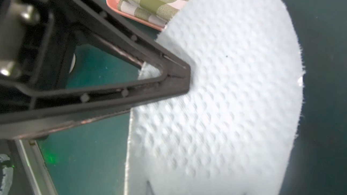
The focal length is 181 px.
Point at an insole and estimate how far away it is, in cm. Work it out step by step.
Position in the image: (210, 137)
Edges: (130, 116), (297, 129)
Apparent size = √((297 − 130)² + (129 − 116)²) = 168 px
Physical size ≈ 7.6 cm
Depth = focal length × physical size / apparent size = 181 × 7.6 / 168 = 8.2 cm
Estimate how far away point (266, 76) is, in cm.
8.9
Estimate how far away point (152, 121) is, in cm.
8.4
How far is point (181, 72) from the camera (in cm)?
8.6
